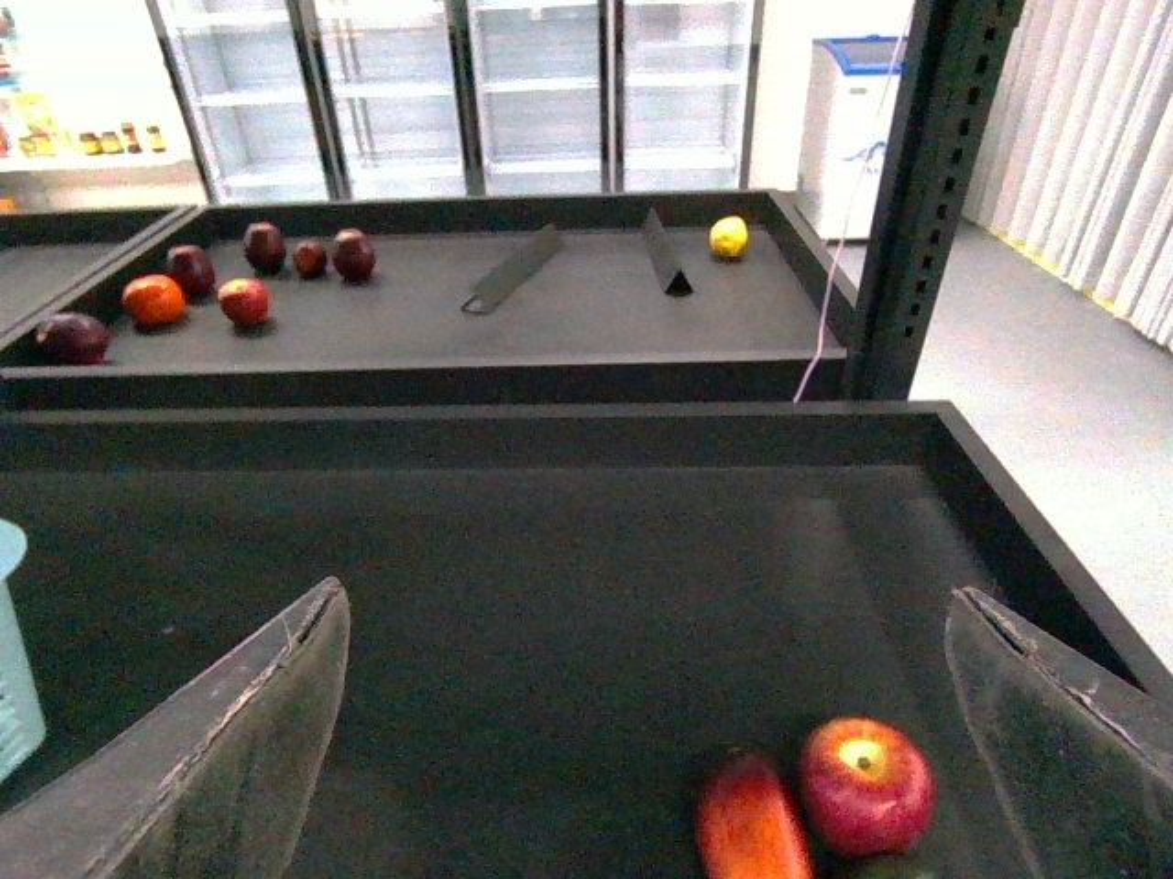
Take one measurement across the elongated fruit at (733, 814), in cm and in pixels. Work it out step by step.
True size ~ 5.8 cm
Endpoints: (699, 814), (796, 814)
Size in the image = 796 - 699 = 97 px
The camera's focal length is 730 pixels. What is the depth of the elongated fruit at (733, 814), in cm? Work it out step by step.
Depth = focal length * true size / size in the image = 730 * 5.8 / 97 = 43.6 cm
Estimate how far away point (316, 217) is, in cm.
144.1
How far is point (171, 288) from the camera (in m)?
1.115
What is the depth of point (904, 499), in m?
0.743
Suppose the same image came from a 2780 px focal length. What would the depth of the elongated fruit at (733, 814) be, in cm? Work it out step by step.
Depth = focal length * true size / size in the image = 2780 * 5.8 / 97 = 166.2 cm
